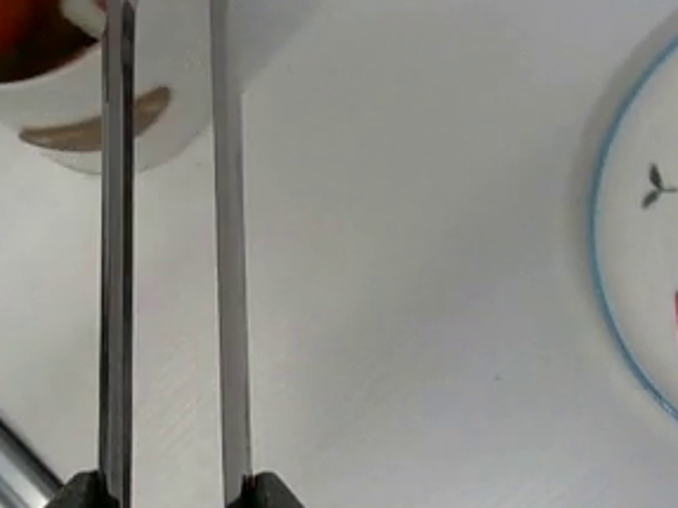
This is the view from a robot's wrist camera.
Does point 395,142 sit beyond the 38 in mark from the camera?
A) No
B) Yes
A
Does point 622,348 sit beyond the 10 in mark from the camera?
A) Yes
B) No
A
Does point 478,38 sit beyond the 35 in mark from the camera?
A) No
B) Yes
A
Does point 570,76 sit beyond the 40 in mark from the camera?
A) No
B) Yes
A
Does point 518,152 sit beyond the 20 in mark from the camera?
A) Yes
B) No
B
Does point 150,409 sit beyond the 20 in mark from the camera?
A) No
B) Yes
A
